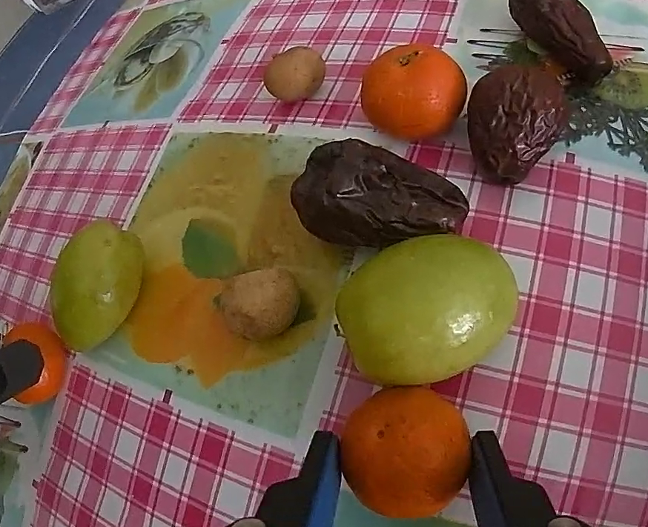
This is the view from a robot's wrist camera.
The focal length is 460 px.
<question>Report the depth value at pixel (x=361, y=201).</question>
<answer>Somewhere near 13.4 cm.</answer>
<question>What's nearer the camera in this picture, pixel (x=480, y=387) or pixel (x=192, y=401)?</question>
<answer>Pixel (x=480, y=387) is in front.</answer>
<question>depth from camera for pixel (x=143, y=273)</question>
<answer>Estimated at 18.7 cm.</answer>
